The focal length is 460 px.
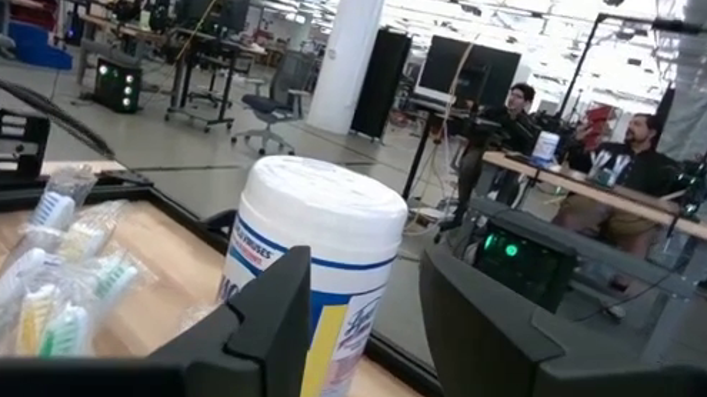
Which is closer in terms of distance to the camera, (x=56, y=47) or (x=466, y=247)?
(x=466, y=247)

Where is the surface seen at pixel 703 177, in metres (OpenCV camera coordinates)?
(2.037, -0.123, 2.841)

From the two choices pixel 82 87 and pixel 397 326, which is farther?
pixel 82 87

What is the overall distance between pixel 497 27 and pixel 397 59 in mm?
1270

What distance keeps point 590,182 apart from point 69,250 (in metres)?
3.07

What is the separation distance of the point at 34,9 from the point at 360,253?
6293mm

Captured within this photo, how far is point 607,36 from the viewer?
4255mm

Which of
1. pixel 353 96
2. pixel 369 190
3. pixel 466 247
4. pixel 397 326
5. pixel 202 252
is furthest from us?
pixel 353 96

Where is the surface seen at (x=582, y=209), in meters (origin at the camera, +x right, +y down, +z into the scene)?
(1.656, 0.076, 3.497)

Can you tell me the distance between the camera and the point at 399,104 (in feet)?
20.35

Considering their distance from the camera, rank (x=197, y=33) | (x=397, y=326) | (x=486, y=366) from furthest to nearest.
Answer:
(x=197, y=33)
(x=397, y=326)
(x=486, y=366)

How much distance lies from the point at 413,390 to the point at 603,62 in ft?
15.38

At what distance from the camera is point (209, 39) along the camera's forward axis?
16.452ft

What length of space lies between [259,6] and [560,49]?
3576 mm

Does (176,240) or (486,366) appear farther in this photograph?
(176,240)

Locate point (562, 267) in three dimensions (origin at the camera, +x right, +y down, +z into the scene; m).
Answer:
(1.161, 0.387, 2.691)

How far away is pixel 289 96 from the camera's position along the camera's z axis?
502.1 centimetres

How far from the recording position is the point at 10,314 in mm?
168

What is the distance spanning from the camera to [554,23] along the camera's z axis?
5.25 meters

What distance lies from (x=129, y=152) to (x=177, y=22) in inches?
82.72

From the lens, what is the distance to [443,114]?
357.5 cm

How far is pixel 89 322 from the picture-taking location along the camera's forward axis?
15.6 cm

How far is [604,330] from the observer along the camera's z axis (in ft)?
10.27
